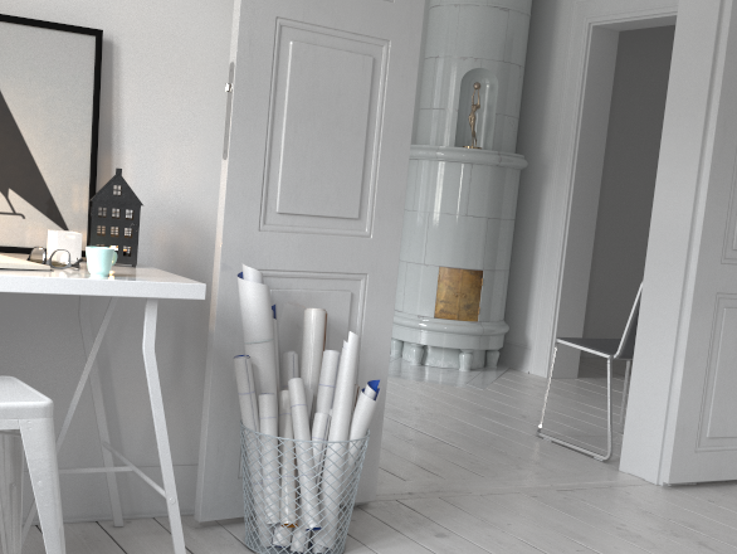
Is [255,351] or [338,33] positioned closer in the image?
[255,351]

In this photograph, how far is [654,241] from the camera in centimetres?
444

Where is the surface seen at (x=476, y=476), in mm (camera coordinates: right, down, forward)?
(409, 758, 4210)

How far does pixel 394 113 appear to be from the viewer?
11.5 ft

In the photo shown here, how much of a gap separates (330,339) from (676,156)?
5.67 feet

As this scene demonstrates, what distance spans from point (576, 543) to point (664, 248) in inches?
55.6

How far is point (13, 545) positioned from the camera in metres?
2.64

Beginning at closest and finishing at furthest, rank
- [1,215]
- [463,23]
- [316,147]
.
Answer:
1. [1,215]
2. [316,147]
3. [463,23]

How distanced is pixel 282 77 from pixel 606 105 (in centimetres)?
402

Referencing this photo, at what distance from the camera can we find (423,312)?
22.3ft

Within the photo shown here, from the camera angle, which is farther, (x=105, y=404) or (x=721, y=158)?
(x=721, y=158)

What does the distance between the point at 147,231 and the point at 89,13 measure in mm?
615

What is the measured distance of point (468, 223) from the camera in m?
6.72

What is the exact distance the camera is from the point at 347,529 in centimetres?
316

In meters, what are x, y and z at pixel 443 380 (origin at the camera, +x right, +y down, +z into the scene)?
(0.43, 0.60, 6.40)

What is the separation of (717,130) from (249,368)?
213 cm

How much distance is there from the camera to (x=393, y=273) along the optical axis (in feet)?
11.7

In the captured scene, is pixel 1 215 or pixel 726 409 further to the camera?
pixel 726 409

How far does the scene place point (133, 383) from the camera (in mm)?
3251

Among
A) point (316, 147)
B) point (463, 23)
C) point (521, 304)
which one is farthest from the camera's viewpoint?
point (521, 304)

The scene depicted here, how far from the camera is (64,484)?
3.18m

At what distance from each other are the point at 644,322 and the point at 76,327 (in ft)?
7.66

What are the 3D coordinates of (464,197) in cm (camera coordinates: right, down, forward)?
(57, -47, 670)
